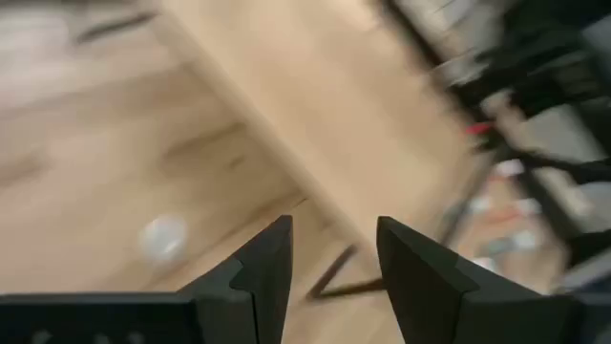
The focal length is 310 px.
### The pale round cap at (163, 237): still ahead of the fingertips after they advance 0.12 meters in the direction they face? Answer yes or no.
yes

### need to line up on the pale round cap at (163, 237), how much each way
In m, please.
left: 0.153 meters, then down: 0.106 meters

